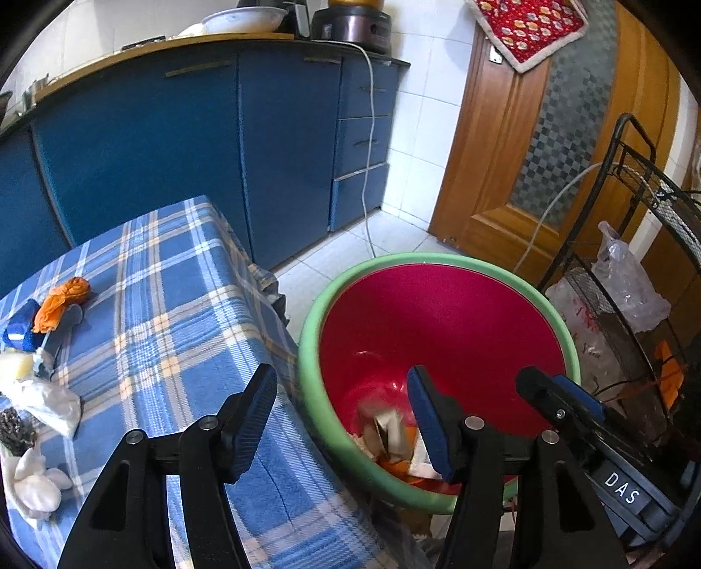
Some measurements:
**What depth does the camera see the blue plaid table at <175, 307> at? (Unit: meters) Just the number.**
0.168

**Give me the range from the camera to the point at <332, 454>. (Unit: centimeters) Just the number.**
13.9

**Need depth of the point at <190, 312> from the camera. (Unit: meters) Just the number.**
0.167

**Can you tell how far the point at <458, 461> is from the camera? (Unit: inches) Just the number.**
2.5

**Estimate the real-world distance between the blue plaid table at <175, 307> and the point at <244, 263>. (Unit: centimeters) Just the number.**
13.4

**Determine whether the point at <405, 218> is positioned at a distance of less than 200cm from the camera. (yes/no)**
yes

